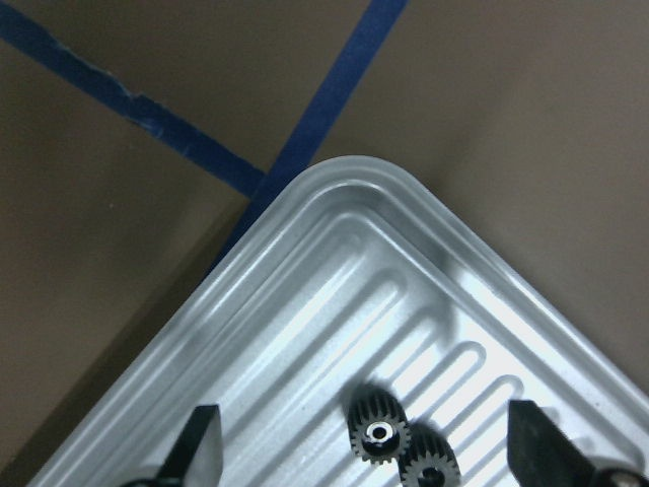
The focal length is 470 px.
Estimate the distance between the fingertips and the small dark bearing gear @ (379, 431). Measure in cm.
1.5
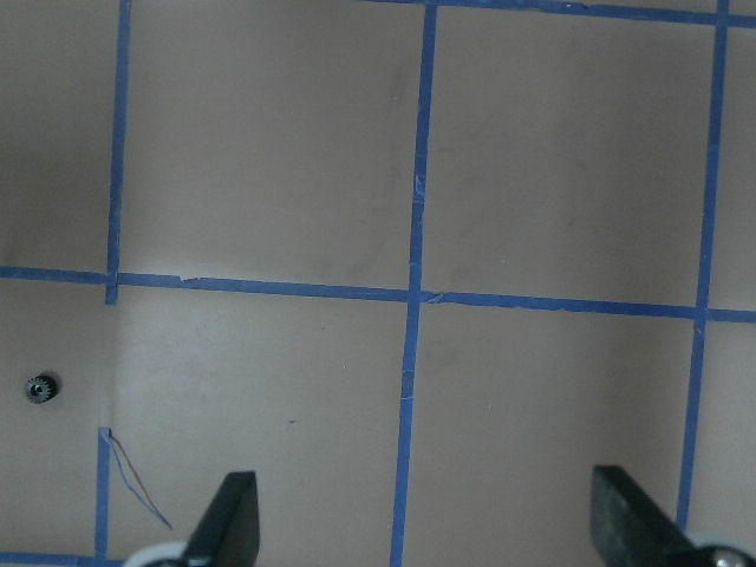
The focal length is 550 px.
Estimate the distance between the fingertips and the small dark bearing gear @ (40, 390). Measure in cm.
40.8
